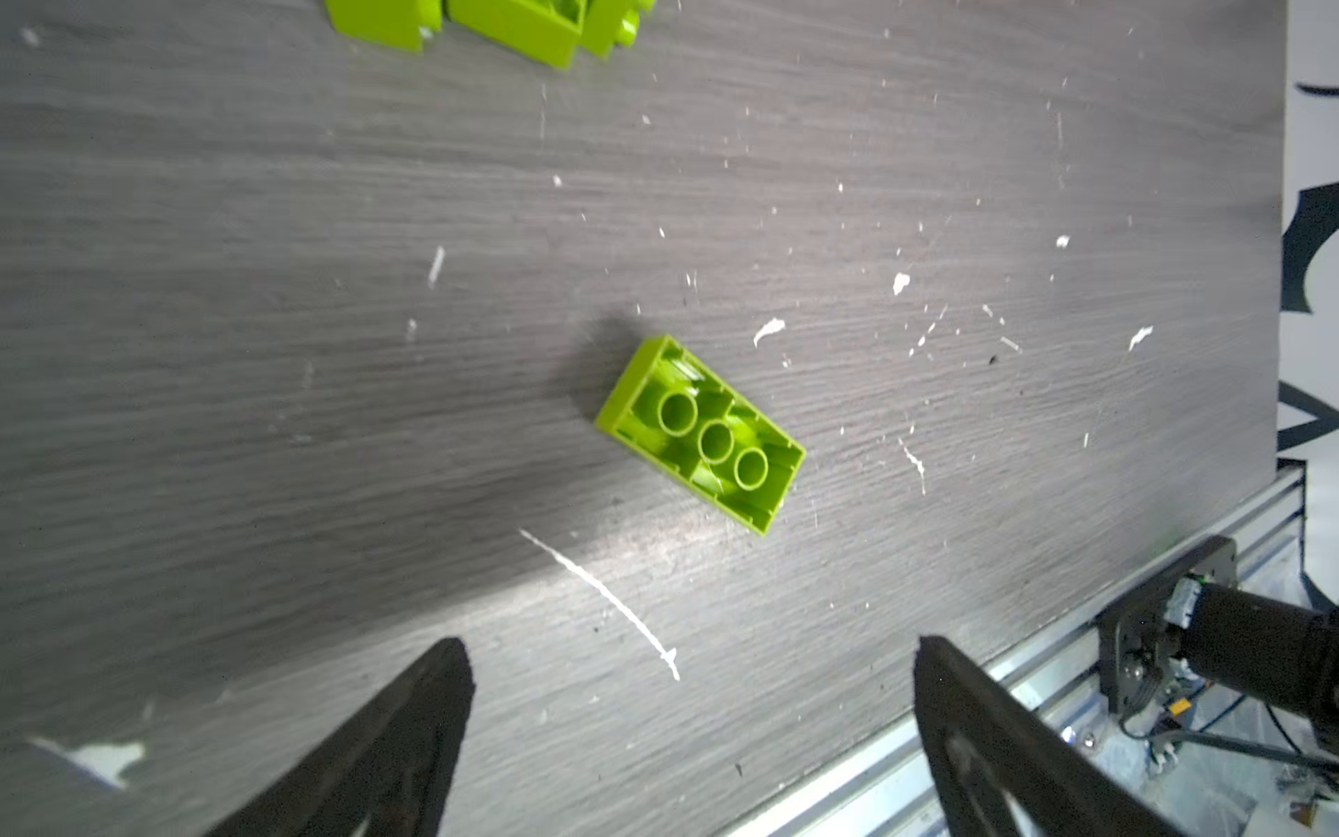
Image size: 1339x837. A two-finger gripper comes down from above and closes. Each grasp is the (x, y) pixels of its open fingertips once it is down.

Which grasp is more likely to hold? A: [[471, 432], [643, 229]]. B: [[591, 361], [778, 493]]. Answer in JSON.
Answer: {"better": "B", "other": "misses"}

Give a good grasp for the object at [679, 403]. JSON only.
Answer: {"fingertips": [[652, 512], [732, 363]]}

